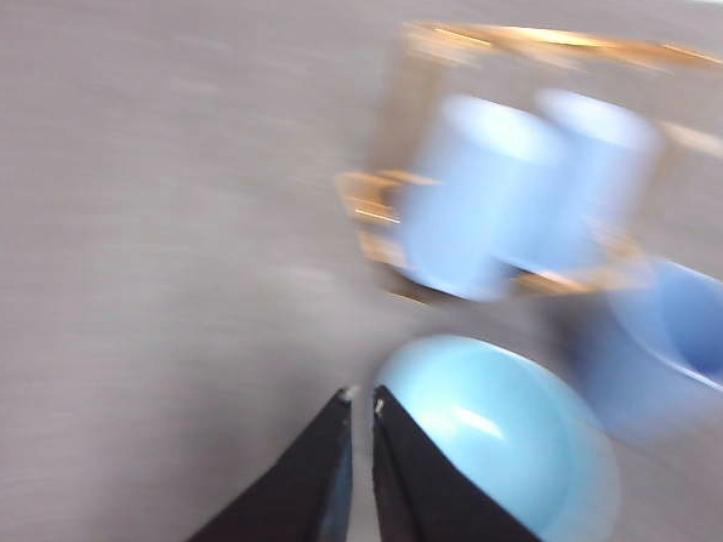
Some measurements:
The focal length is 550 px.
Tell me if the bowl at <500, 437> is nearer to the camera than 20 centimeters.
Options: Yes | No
No

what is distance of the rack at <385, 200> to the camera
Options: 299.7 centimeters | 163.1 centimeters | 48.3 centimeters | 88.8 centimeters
48.3 centimeters

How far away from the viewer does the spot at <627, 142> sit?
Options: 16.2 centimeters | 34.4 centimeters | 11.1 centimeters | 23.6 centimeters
34.4 centimeters

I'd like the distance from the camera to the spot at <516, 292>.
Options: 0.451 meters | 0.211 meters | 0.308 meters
0.451 meters

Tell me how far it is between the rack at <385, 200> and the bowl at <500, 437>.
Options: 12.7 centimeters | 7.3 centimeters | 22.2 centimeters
22.2 centimeters

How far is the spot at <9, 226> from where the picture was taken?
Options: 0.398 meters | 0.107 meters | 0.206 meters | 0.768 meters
0.398 meters

